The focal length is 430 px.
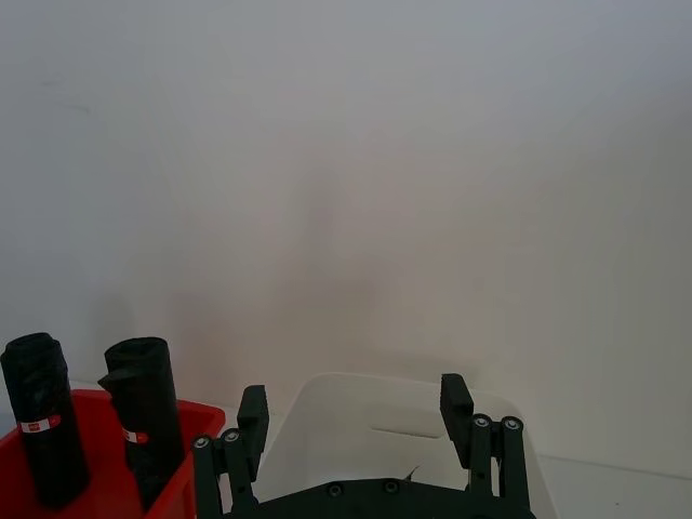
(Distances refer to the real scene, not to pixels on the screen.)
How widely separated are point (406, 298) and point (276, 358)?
172 mm

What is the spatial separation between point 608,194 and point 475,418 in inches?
12.86

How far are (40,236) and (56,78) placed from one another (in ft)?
0.615

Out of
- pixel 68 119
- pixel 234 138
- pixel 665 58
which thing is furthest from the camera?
pixel 68 119

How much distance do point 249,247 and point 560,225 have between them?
314 mm

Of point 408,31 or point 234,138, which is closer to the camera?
point 408,31

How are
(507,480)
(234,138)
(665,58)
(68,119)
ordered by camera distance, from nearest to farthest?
1. (507,480)
2. (665,58)
3. (234,138)
4. (68,119)

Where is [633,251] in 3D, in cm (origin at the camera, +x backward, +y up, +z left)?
(-38.9, 0.8, -26.6)

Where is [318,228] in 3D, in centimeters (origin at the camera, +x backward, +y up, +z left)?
(-44.4, 3.3, 2.7)

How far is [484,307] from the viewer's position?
432 millimetres

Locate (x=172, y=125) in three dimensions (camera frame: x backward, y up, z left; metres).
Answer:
(-0.442, 0.140, 0.180)

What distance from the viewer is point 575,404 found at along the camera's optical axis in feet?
1.455

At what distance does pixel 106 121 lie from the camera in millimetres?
455

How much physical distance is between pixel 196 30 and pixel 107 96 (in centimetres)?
12.4

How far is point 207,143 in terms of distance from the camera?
0.440 meters

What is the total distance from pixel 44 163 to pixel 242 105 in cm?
25.4

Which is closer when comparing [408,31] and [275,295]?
[408,31]

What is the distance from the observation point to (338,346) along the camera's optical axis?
47.9 centimetres

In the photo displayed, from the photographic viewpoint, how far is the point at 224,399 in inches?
21.01

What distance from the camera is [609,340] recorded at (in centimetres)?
41.7

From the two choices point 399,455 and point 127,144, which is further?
point 127,144

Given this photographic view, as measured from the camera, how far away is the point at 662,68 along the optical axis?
1.133ft

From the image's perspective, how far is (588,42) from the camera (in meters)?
0.350
